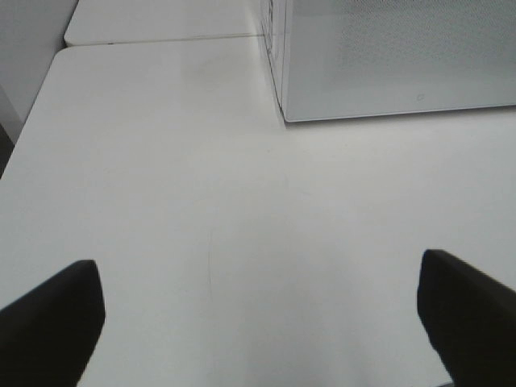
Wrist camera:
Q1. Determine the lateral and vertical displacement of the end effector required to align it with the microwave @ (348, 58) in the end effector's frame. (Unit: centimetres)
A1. Go 11.5 cm to the right and 3.5 cm up.

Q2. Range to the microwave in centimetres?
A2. I'd say 47.3 cm.

